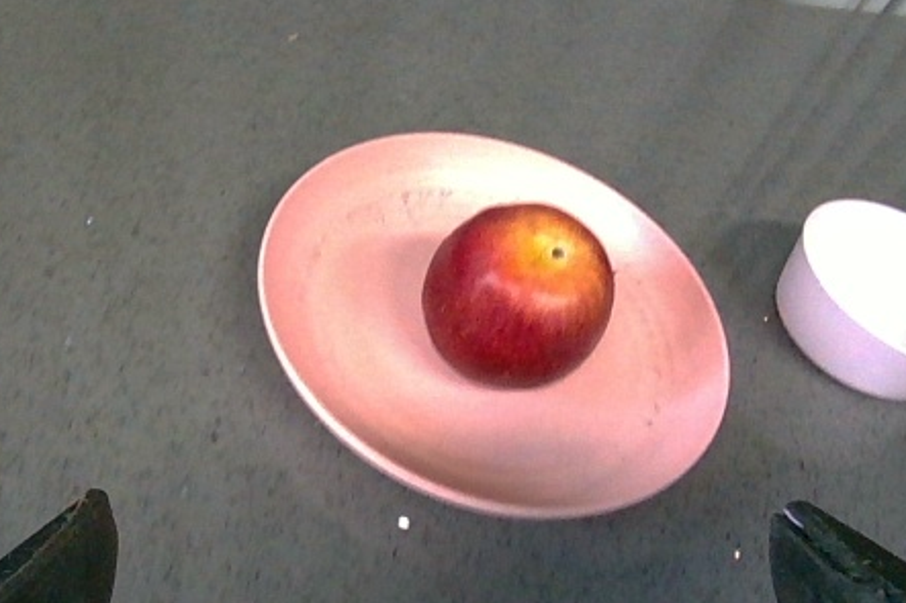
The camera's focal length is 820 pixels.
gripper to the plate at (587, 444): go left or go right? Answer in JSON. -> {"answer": "right"}
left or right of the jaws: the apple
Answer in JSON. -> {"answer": "right"}
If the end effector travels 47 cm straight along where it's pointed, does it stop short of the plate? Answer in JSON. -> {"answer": false}
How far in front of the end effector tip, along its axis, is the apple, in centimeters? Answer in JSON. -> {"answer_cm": 21.4}
